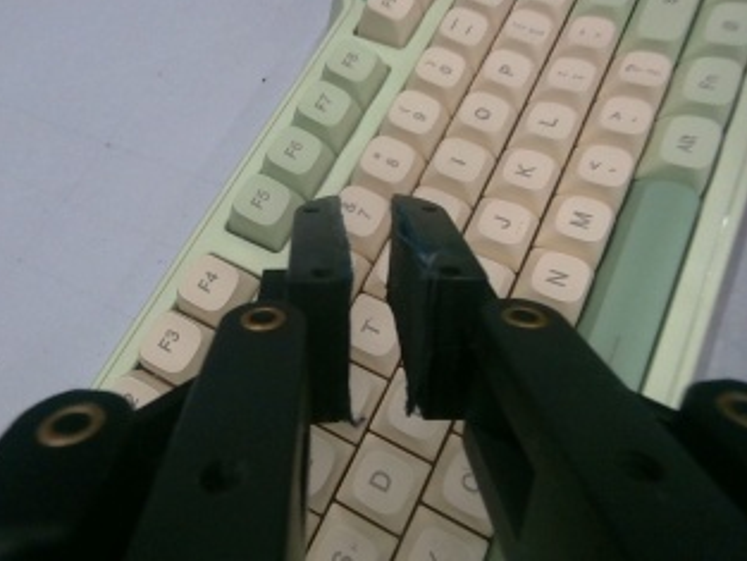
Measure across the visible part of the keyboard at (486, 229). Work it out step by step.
Physical span ≈ 13.9 cm
Opposite edges: (281, 103), (696, 358)
Span in the image = √((696 − 281)² + (358 − 103)²) = 487 px
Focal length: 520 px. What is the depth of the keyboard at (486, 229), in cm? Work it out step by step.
Depth = focal length × physical span ÷ span in the image = 520 × 13.9 ÷ 487 = 14.8 cm
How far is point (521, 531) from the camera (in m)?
0.065
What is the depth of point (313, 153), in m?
0.156
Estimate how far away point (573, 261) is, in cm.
13.6
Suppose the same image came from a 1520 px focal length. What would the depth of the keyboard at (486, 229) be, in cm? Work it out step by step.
Depth = focal length × physical span ÷ span in the image = 1520 × 13.9 ÷ 487 = 43.4 cm
